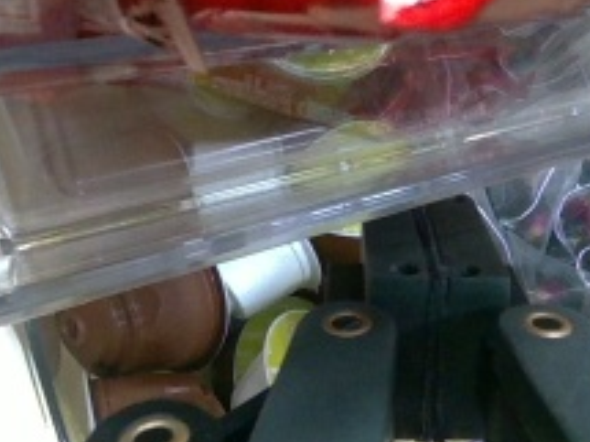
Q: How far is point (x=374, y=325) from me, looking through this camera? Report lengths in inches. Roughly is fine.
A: It's 3 inches away.
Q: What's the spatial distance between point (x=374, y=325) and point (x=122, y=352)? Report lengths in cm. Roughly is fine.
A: 11 centimeters or so.
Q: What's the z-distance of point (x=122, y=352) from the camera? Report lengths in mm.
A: 170 millimeters or so.
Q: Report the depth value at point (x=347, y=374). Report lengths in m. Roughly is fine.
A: The depth is 0.07 meters.
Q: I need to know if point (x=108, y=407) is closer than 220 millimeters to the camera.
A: yes
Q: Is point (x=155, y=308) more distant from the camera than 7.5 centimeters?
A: yes
